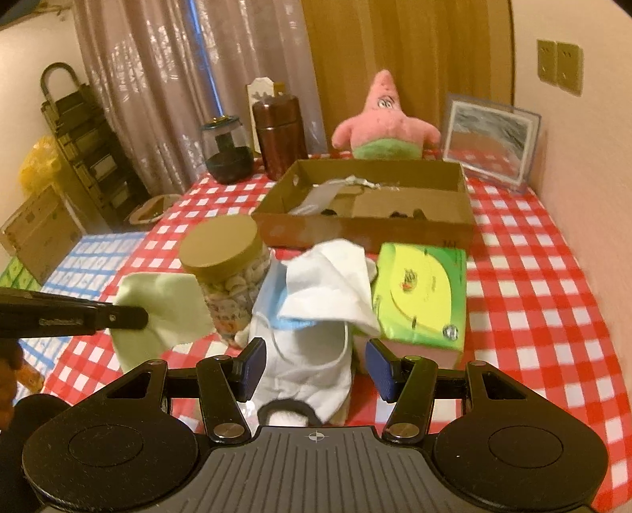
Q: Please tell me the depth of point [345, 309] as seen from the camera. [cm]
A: 21.3
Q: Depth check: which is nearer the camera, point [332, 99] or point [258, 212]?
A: point [258, 212]
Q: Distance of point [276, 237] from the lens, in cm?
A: 44.4
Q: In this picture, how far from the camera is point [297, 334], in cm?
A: 24.0
